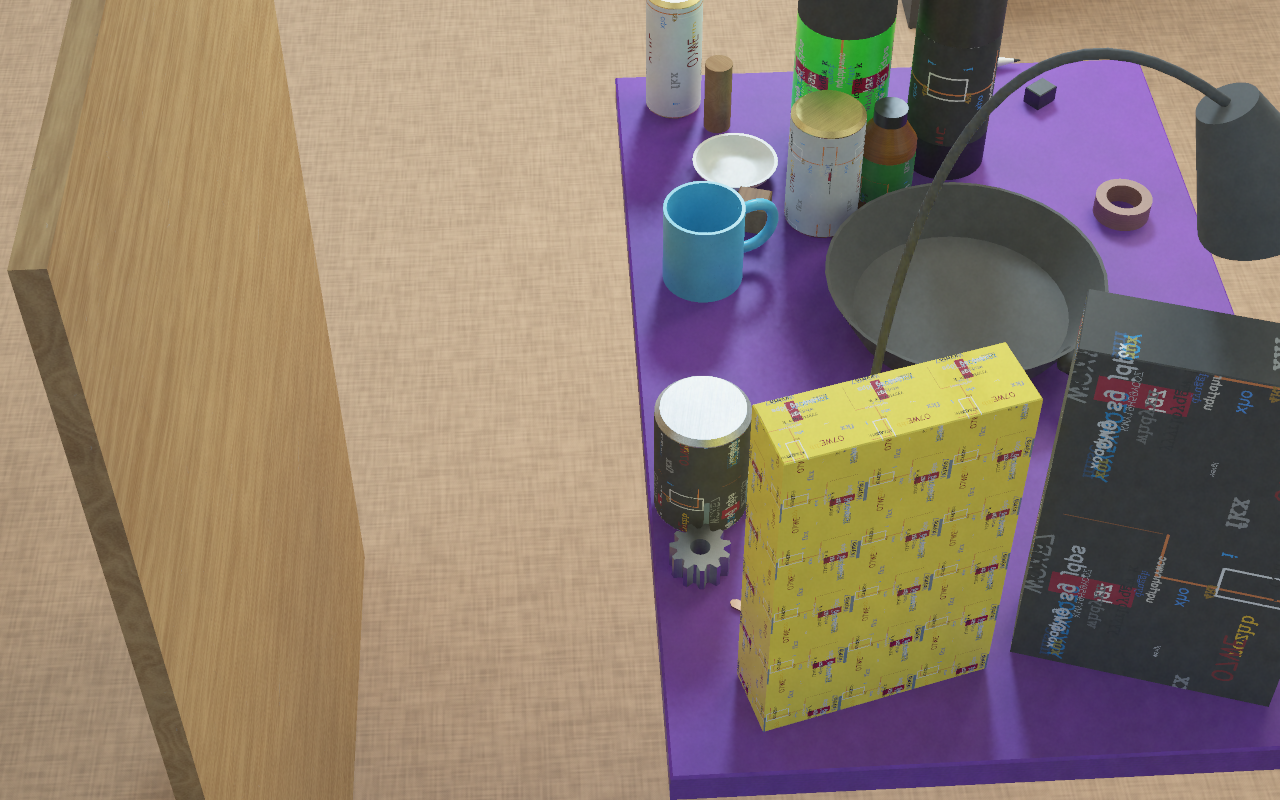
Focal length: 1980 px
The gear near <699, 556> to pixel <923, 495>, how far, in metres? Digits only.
0.27
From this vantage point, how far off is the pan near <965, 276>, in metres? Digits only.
1.74
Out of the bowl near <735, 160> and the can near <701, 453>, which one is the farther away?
bowl
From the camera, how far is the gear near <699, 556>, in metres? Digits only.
1.50
